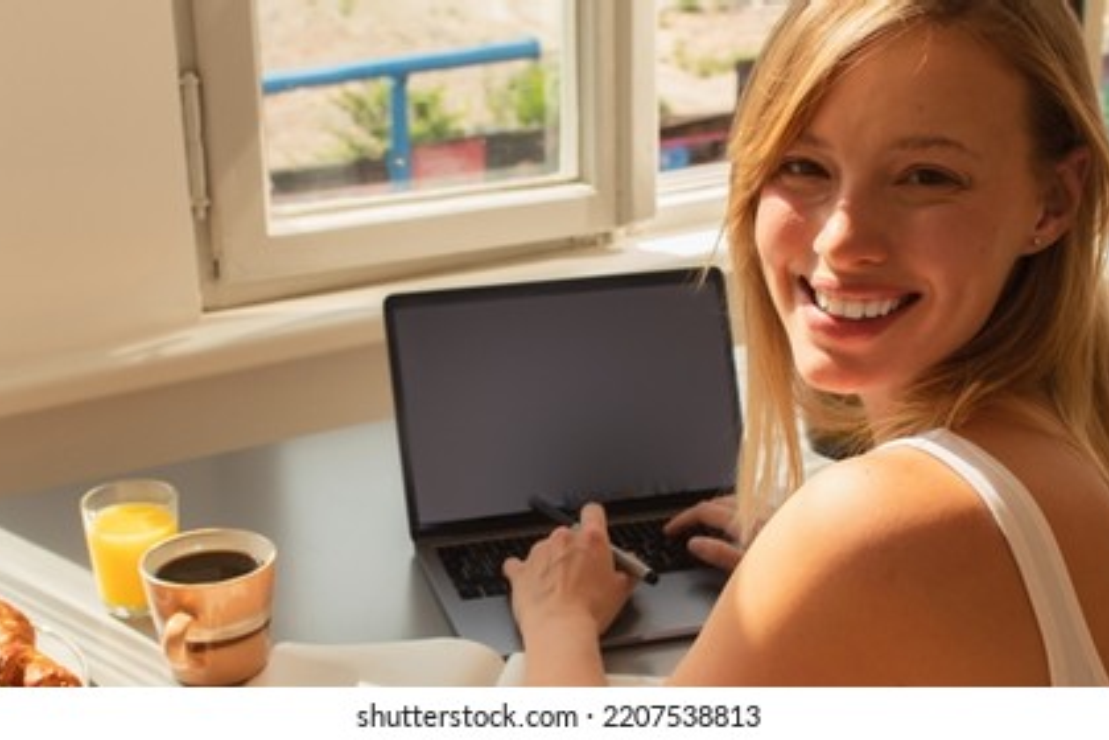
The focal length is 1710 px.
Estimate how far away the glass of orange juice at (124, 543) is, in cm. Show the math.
Edge pixels: (129, 479), (129, 620)
True span ≈ 10.1 cm
Span in the image = 620 − 479 = 141 px
Distance = focal length × true span / span in the image = 1710 × 10.1 / 141 = 122.5 cm
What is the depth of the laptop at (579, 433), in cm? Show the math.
Edge pixels: (613, 273), (613, 649)
True span ≈ 29.7 cm
Span in the image = 649 − 273 = 376 px
Distance = focal length × true span / span in the image = 1710 × 29.7 / 376 = 135.1 cm
